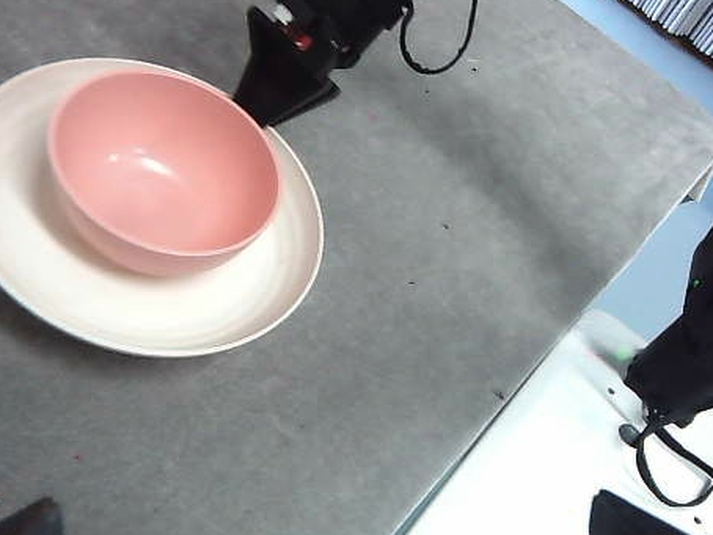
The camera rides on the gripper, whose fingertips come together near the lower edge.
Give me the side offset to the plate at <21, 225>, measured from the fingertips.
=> Laterally, the plate at <21, 225> lies away from the gripper tips by 18.2 centimeters to the left.
